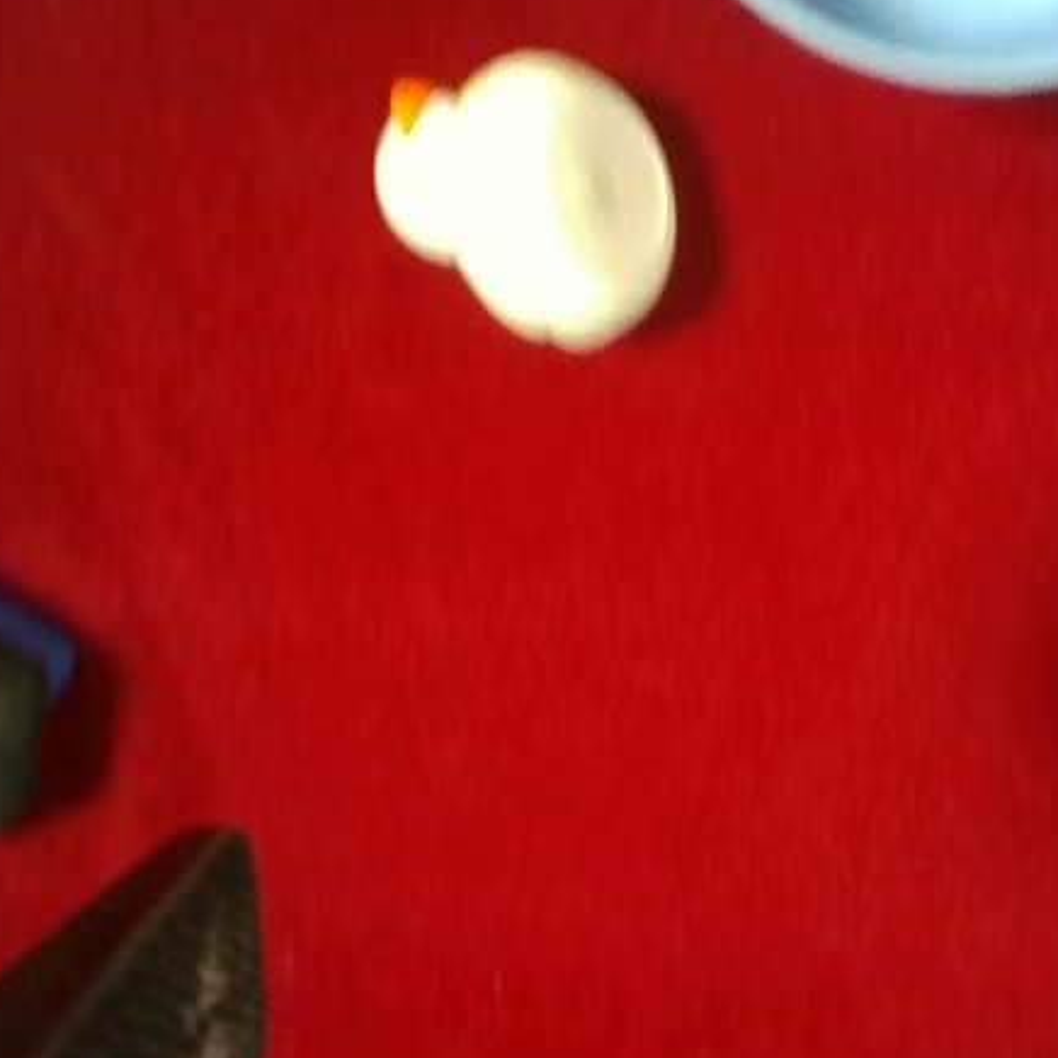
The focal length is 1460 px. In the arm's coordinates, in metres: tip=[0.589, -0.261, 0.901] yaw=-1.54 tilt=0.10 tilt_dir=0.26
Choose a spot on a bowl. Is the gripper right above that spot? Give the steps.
Bowl: at (983, 27)
Where the gripper would land: (698, 446)
Gap right in the image ≈ 0.049 m
Gap up in the image ≈ 0.077 m
Image right, in the arm's axes = (cos(yaw), sin(yaw)) = (cos(-1.54), sin(-1.54)) = (0.031, -1.000)
Image up, in the arm's axes = (-sin(yaw), cos(yaw)) = (1.000, 0.031)
Move = gap right * image right + gap up * image up = 0.049 * (0.031, -1.000) + 0.077 * (1.000, 0.031) = (0.079, -0.047) m
Goal = tip + move = (0.589, -0.261) + (0.079, -0.047) = (0.668, -0.308) m
Length of the move = sqrt(0.079^2 + (-0.047)^2) = 0.092 m
Lined up (within 0.02 m)? 0.092 >= 0.02, so no
